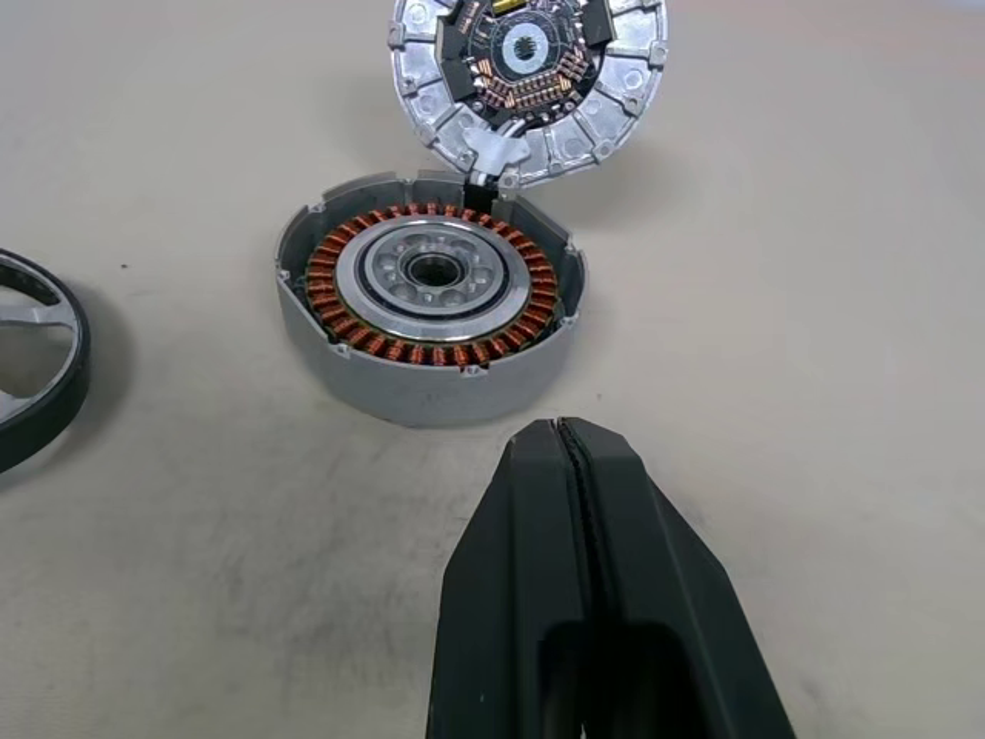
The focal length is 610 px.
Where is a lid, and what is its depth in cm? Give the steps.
Pixel: (525, 91)
Opposite edges: (399, 94), (654, 94)
Apparent size = 654 − 399 = 255 px
True size ≈ 8.8 cm
Distance from the camera = focal length × true size ÷ apparent size = 610 × 8.8 ÷ 255 = 21.1 cm
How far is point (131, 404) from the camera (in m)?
0.172
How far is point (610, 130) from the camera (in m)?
0.210
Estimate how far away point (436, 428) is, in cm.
18.0
